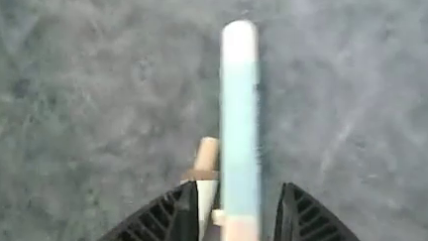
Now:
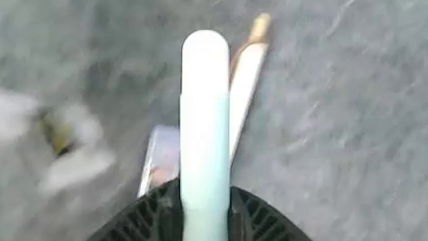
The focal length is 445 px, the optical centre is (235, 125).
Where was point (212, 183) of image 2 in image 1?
moved
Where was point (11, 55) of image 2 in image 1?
out of view
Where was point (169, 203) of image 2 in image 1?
on the gripper
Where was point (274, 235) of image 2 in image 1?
on the gripper
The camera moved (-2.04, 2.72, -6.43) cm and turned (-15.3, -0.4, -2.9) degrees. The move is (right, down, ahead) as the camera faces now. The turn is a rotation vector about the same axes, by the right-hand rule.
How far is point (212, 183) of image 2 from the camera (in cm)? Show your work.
Same point in image 1: it moved, so can't triangulate
Depth by eye: about 12.0 cm
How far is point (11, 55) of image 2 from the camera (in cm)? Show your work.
Same point in image 1: out of view, so can't triangulate
Depth by eye: about 21.9 cm
